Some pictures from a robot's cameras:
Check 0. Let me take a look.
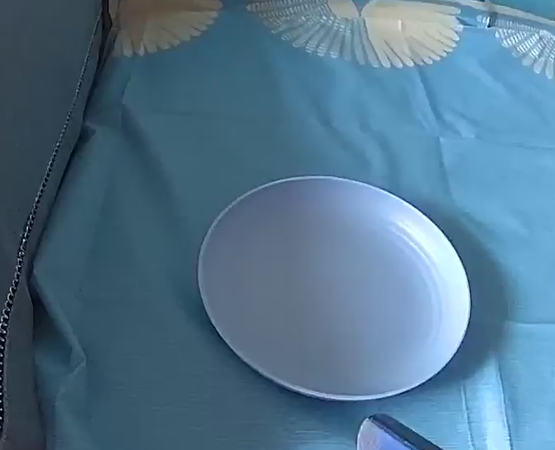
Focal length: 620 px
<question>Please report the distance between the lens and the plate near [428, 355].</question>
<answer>40.9 cm</answer>
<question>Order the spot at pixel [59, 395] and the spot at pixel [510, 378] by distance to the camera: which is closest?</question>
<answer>the spot at pixel [59, 395]</answer>
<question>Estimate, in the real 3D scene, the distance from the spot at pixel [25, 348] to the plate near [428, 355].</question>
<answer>27.0 cm</answer>
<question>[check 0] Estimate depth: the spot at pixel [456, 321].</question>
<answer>42.4 cm</answer>
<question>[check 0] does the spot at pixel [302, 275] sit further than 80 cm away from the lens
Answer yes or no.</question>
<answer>no</answer>
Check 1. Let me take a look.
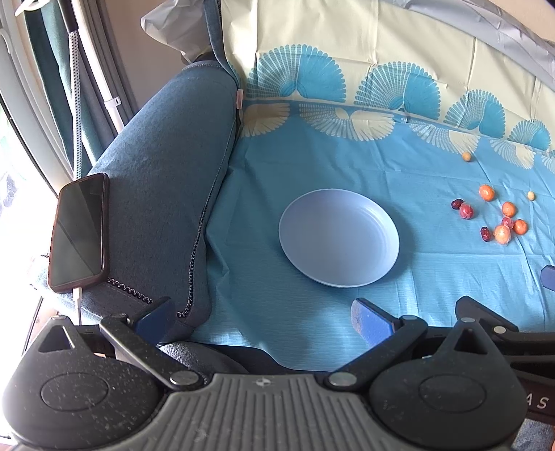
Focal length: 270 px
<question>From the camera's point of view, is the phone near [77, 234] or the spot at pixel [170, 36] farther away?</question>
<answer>the spot at pixel [170, 36]</answer>
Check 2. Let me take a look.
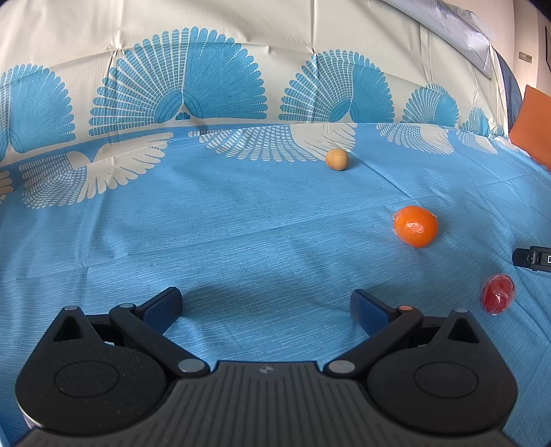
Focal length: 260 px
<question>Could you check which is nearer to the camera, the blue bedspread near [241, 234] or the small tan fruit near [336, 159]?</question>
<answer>the blue bedspread</answer>
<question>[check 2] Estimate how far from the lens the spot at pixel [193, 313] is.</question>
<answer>14.0 cm</answer>
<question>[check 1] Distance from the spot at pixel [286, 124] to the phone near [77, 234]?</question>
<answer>57.4 cm</answer>
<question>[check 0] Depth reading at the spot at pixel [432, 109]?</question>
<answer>62.2 cm</answer>
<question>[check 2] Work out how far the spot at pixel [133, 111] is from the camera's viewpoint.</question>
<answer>30.3 cm</answer>
